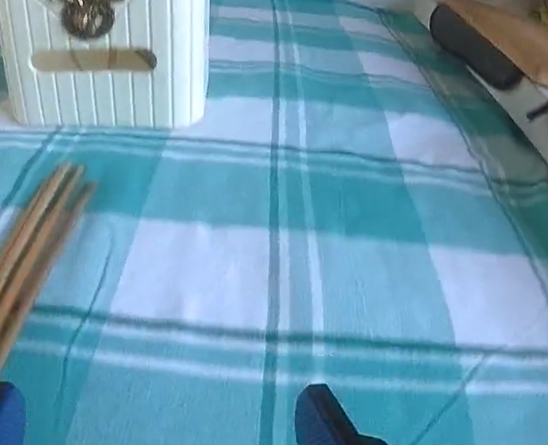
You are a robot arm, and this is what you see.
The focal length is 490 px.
- Give me the depth of the cutting board at [540, 50].
- Estimated at 471mm.
- Determine the additional camera distance of pixel [427, 207] over pixel [425, 350].
- Close to 96mm.
- Work out which of pixel [459, 407] and pixel [362, 258] is closer to the camera.
- Should be pixel [459, 407].
- farther from camera: pixel [245, 408] than pixel [254, 141]?
- No
- What's the camera depth reading for pixel [210, 357]?
- Its depth is about 214mm.
